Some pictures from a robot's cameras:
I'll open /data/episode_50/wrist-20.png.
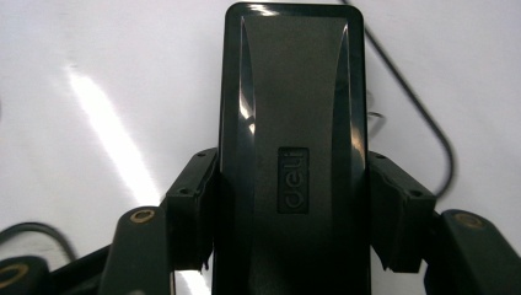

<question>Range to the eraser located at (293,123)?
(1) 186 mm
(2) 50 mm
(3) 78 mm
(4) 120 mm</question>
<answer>(3) 78 mm</answer>
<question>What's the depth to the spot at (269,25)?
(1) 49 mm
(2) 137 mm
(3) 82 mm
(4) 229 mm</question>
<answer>(3) 82 mm</answer>
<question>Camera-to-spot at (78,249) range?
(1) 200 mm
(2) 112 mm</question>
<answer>(2) 112 mm</answer>
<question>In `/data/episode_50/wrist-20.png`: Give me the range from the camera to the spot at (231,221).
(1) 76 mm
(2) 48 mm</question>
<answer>(1) 76 mm</answer>
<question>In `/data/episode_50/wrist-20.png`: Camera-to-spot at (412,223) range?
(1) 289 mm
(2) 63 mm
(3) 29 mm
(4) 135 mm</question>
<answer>(2) 63 mm</answer>
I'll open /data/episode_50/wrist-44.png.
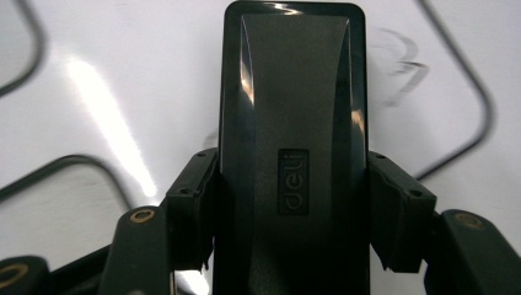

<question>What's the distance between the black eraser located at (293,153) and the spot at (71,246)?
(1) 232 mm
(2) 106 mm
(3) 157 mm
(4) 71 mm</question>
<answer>(2) 106 mm</answer>
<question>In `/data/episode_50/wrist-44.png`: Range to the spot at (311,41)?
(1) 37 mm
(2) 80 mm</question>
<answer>(2) 80 mm</answer>
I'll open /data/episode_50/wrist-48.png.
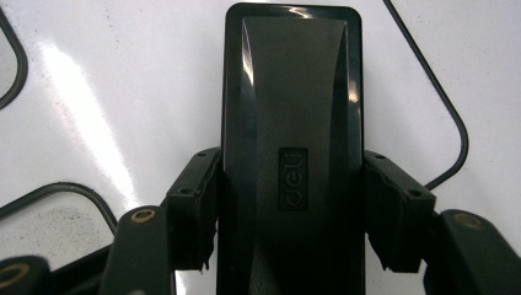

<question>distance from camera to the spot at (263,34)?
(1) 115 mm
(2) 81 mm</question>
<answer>(2) 81 mm</answer>
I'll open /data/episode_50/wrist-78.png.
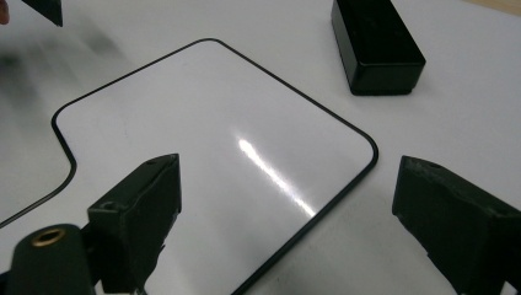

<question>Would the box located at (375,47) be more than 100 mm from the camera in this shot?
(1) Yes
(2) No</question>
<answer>(1) Yes</answer>
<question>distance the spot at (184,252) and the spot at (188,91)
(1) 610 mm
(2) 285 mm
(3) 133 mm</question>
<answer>(3) 133 mm</answer>
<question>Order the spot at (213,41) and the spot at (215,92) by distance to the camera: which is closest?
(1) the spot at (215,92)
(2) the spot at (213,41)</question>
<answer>(1) the spot at (215,92)</answer>
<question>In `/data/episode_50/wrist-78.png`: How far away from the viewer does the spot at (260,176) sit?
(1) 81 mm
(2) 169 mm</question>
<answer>(2) 169 mm</answer>
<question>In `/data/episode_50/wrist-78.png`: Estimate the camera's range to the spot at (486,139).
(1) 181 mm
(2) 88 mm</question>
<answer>(1) 181 mm</answer>
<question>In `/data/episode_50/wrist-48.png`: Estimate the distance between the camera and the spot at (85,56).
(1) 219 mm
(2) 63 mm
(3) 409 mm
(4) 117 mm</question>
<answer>(4) 117 mm</answer>
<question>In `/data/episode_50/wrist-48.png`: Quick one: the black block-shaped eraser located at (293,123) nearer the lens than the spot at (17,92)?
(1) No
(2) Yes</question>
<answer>(2) Yes</answer>
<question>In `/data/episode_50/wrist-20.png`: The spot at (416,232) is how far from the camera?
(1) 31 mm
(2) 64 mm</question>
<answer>(2) 64 mm</answer>
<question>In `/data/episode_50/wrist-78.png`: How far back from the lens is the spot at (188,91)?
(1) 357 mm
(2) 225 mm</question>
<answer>(2) 225 mm</answer>
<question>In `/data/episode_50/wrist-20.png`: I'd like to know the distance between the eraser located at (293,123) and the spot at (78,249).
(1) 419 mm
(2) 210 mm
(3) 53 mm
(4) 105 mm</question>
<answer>(4) 105 mm</answer>
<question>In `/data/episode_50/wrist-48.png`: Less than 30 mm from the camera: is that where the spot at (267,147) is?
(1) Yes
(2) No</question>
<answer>(2) No</answer>
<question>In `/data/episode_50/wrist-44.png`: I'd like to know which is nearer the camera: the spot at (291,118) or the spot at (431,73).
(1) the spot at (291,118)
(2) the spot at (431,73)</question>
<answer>(1) the spot at (291,118)</answer>
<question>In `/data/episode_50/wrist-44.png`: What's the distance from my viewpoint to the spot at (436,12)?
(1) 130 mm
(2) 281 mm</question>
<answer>(1) 130 mm</answer>
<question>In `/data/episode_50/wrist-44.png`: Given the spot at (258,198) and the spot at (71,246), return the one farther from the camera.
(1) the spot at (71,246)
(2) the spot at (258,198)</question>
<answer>(1) the spot at (71,246)</answer>
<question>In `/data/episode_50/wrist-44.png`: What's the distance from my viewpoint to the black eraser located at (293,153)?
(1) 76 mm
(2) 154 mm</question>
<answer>(1) 76 mm</answer>
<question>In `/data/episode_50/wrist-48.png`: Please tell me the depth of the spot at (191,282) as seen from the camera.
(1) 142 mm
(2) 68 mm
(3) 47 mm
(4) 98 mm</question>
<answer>(4) 98 mm</answer>
